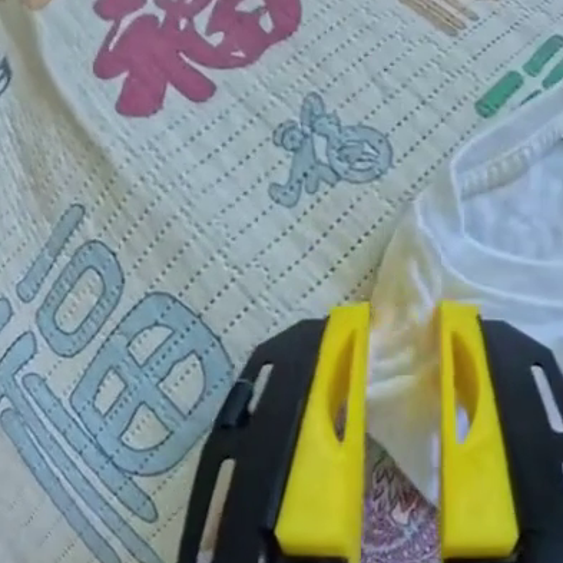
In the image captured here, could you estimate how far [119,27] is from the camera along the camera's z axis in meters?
0.228

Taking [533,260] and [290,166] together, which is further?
[290,166]

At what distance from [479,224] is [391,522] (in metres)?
0.149

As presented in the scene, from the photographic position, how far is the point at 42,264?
0.215m

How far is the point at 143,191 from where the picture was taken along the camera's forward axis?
20.6 centimetres

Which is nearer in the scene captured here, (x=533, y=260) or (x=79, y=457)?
(x=533, y=260)

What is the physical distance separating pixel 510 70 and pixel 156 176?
0.198m

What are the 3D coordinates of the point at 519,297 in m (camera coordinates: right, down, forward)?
(0.111, 0.007, 0.166)

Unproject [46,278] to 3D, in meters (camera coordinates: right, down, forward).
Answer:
(-0.133, -0.003, 0.213)

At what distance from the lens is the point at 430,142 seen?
0.602 feet

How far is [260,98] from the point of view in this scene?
0.205m

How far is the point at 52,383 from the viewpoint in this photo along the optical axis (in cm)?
20.5

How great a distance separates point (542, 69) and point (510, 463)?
0.217 meters

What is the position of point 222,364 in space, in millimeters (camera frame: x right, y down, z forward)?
(-28, 38, 188)

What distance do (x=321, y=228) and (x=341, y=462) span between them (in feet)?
0.430

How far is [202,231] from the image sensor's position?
0.650ft

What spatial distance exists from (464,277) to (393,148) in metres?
0.073

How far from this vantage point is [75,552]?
0.633ft

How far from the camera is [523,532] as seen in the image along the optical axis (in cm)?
5.0

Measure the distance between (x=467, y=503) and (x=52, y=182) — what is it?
0.252m
